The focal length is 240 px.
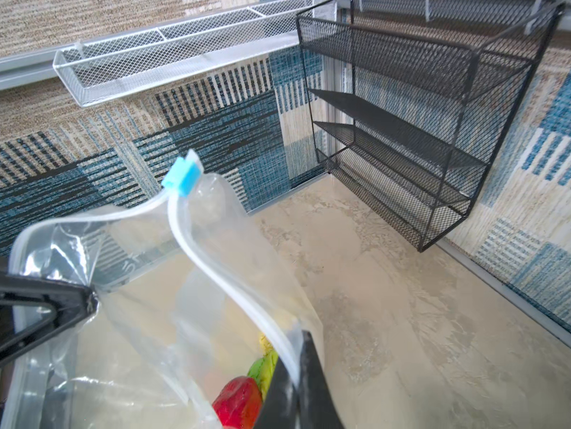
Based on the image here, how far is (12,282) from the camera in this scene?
0.12 meters

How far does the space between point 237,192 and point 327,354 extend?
1.434 ft

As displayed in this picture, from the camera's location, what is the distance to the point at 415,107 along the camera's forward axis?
462 mm

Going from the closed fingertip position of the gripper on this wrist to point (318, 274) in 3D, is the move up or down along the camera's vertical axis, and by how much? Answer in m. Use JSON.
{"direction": "down", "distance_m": 0.066}

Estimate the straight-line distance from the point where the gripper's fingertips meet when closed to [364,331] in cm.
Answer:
37.1

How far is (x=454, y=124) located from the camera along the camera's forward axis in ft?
1.33

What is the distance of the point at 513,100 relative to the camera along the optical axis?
30.9cm

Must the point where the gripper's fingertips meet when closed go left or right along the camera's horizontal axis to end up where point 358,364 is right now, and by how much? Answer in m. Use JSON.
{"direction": "right", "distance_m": 0.114}

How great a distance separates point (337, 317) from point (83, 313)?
1.268ft

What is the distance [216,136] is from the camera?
0.56 meters

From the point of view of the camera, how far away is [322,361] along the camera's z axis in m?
0.39

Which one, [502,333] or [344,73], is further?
[344,73]

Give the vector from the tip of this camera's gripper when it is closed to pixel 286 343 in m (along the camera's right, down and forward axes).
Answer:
(-0.003, -0.009, -0.015)

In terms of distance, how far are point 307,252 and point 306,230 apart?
0.203 ft

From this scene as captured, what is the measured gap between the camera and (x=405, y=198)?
57.2 centimetres

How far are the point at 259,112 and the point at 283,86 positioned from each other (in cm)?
8.2

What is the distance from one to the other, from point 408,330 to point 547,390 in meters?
0.18

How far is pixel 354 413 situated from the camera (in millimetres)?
344

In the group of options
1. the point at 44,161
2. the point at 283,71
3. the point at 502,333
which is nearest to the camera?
the point at 502,333

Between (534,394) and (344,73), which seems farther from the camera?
(344,73)

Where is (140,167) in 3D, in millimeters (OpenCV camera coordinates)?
(-304, -92, 524)

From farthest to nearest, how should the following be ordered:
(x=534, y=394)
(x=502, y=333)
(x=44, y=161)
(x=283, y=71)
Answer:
(x=283, y=71), (x=44, y=161), (x=502, y=333), (x=534, y=394)

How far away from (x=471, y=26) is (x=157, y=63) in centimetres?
46.6

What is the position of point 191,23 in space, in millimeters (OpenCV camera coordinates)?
(-158, -304, 414)

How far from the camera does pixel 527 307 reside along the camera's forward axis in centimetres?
40.1

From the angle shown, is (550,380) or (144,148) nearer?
(550,380)

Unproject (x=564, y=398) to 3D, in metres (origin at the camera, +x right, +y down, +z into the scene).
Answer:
(0.378, 0.233, 0.311)
